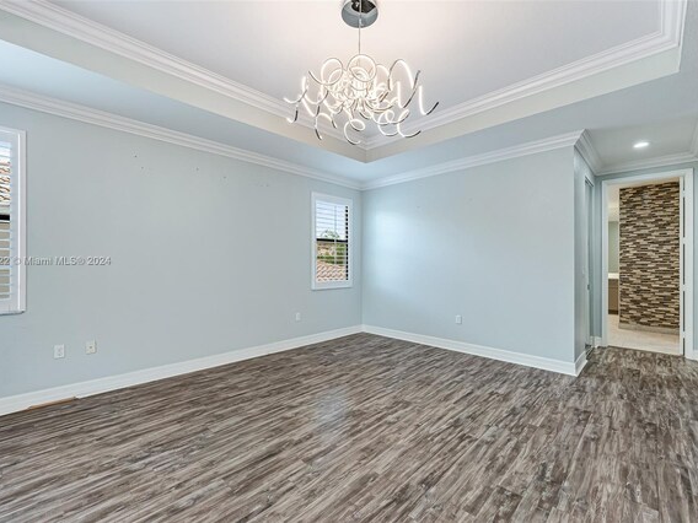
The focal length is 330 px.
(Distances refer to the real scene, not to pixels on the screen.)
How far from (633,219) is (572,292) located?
386 cm

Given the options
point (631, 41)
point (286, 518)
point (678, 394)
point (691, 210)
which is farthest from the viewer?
point (691, 210)

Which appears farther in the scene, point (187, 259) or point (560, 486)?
point (187, 259)

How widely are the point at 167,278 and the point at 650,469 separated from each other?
4496 mm

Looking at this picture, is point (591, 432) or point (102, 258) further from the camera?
point (102, 258)

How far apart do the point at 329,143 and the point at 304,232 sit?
1461 mm

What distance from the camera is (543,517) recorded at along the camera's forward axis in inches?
67.8

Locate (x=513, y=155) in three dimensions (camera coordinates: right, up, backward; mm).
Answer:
(2131, 1383, -4297)

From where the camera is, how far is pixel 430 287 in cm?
520

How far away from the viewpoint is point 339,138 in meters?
4.52

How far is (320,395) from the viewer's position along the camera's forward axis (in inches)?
128

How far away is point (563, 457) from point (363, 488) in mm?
1414

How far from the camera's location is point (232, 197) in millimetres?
4359

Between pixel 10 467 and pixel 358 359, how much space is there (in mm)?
3294

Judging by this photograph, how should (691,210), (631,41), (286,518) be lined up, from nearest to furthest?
(286,518) → (631,41) → (691,210)

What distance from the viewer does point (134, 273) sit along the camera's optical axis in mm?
3543

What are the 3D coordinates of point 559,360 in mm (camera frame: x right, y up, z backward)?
(2502, -1174, -3932)

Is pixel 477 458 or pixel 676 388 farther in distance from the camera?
pixel 676 388

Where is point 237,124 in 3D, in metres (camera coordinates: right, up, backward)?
(-1.20, 1.48, -3.54)

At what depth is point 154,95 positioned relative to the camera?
2900 millimetres

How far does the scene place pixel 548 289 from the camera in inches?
159

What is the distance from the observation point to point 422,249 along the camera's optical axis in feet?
17.4

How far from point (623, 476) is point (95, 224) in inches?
187
